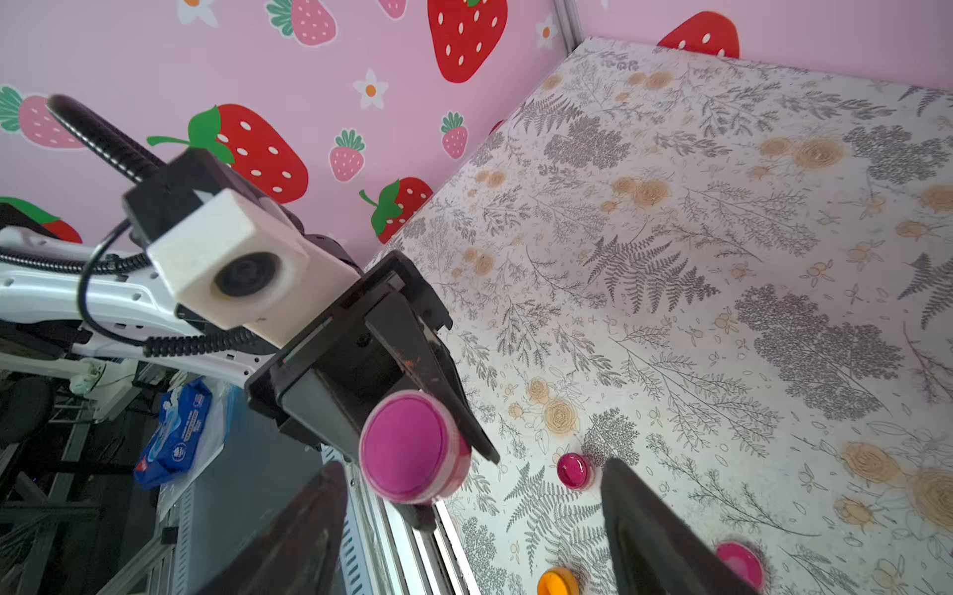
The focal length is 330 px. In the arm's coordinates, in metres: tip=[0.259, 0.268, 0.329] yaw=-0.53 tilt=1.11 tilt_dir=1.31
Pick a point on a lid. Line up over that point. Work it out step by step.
Lid: pixel (407, 445)
Where the gripper would land: (625, 513)
Error right in the image ≈ -0.025 m
Error up in the image ≈ 0.011 m
Image right, in the arm's axes = (cos(yaw), sin(yaw)) = (cos(-0.53), sin(-0.53)) = (0.863, -0.506)
Image up, in the arm's axes = (-sin(yaw), cos(yaw)) = (0.506, 0.863)
Move = error right × image right + error up × image up = -0.025 × (0.863, -0.506) + 0.011 × (0.506, 0.863) = (-0.016, 0.022) m
Target = tip + move = (0.259, 0.268) + (-0.016, 0.022) = (0.243, 0.290) m
Length of the move = √((-0.016)² + 0.022²) = 0.027 m
Lined up already (within 0.02 m)? 0.027 ≥ 0.02, so no
